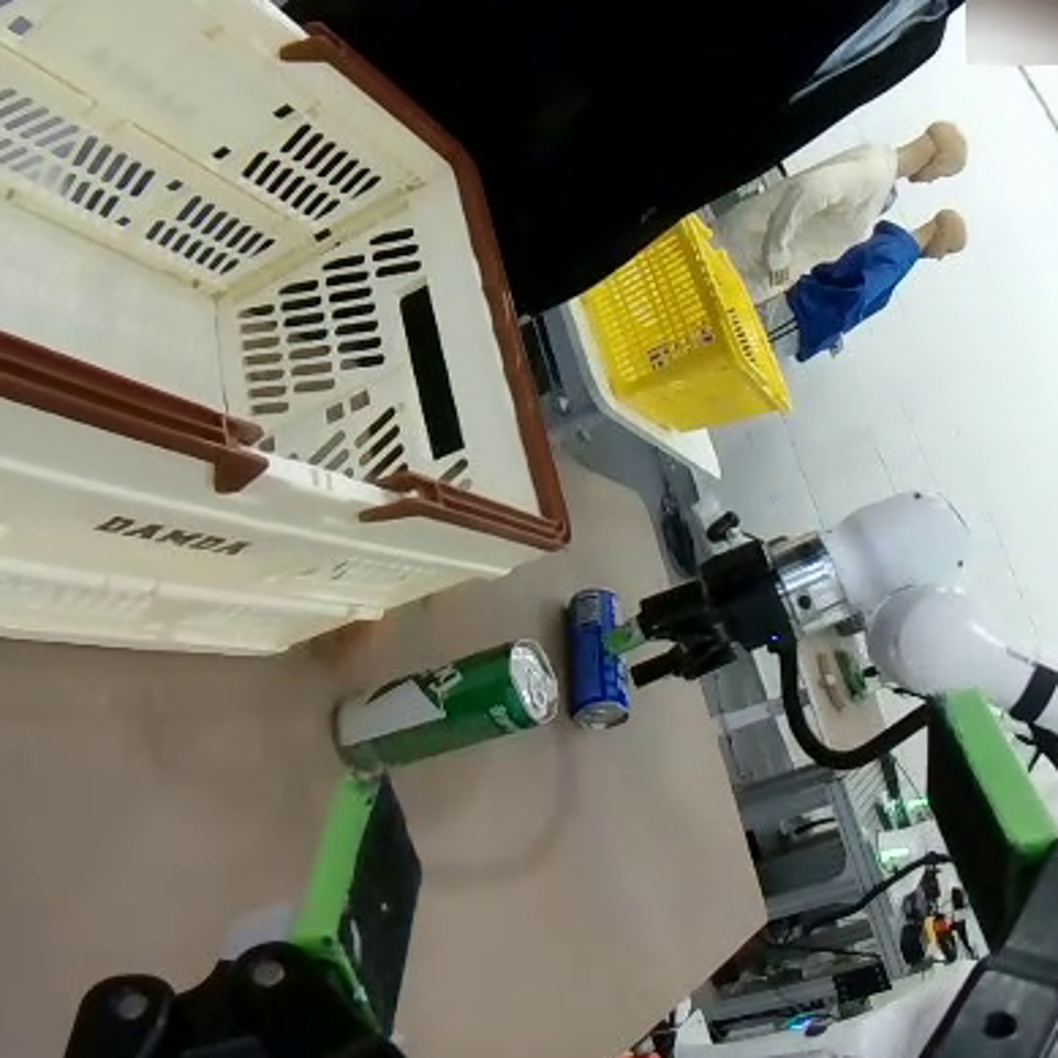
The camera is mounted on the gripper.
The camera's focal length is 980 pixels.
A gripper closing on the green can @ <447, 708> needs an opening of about 2 inches.
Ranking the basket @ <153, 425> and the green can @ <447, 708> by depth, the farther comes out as the green can.
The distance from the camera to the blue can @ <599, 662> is 35 inches.
